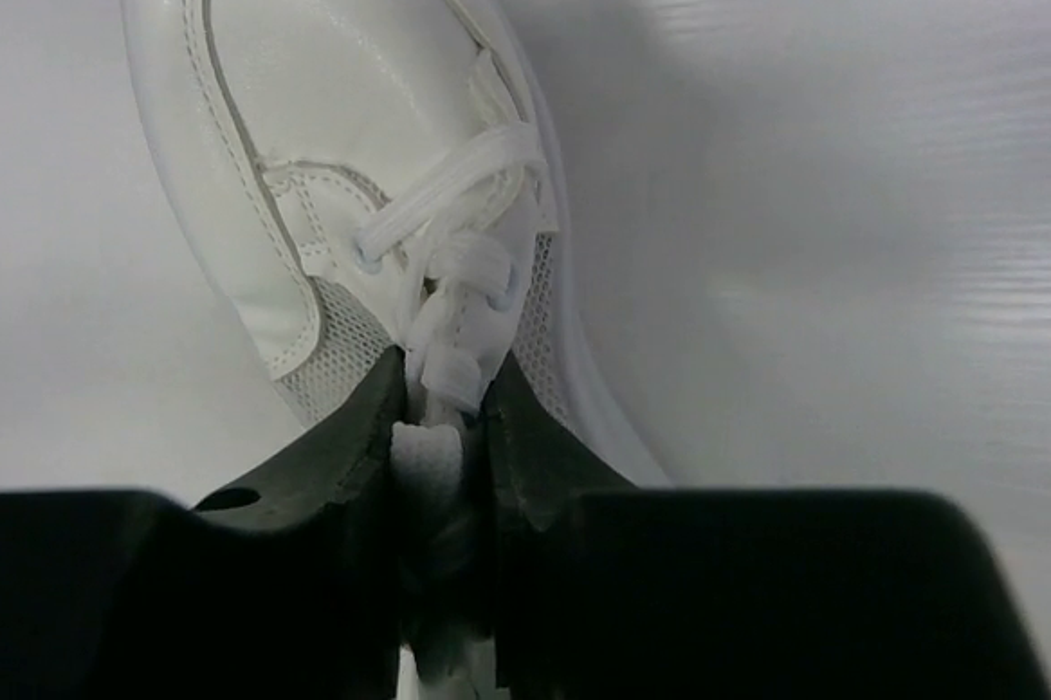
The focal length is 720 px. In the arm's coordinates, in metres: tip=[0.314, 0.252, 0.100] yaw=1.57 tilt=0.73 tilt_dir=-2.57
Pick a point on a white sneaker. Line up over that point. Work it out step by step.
White sneaker: at (348, 121)
Going straight down, the gripper lands at: (567, 276)
Offset right in the picture ≈ -0.018 m
Offset up in the picture ≈ 0.049 m
Picture right, in the arm's axes = (cos(yaw), sin(yaw)) = (cos(1.57), sin(1.57)) = (0.001, 1.000)
Picture up, in the arm's axes = (-sin(yaw), cos(yaw)) = (-1.000, 0.001)
Move = offset right × picture right + offset up × picture up = -0.018 × (0.001, 1.000) + 0.049 × (-1.000, 0.001) = (-0.049, -0.018) m
Target = tip + move = (0.314, 0.252) + (-0.049, -0.018) = (0.265, 0.234) m
Distance to move = √((-0.049)² + (-0.018)²) = 0.052 m
Lined up before moving (within 0.02 m)? 0.052 ≥ 0.02, so no
